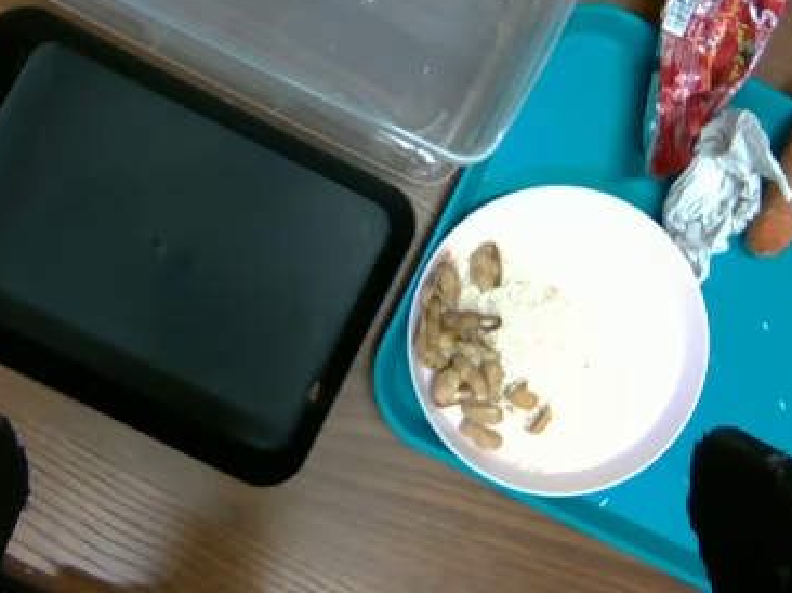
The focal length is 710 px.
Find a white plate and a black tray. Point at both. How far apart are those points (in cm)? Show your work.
White plate: pixel (585, 247), depth ≈ 44.1 cm
Black tray: pixel (124, 236), depth ≈ 42.8 cm
Gap across the image ≈ 28.5 cm
Depth gap = 44.1 - 42.8 = 1.3 cm
Straight-line distance = √(gap across the image² + depth gap²) = √(28.5² + 1.3²) = 28.5 cm
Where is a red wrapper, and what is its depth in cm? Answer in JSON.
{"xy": [726, 9], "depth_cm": 42.3}
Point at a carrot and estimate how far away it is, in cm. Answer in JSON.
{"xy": [773, 232], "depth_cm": 43.6}
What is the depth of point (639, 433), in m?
0.44
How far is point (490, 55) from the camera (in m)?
0.45
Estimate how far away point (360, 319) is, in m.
0.43
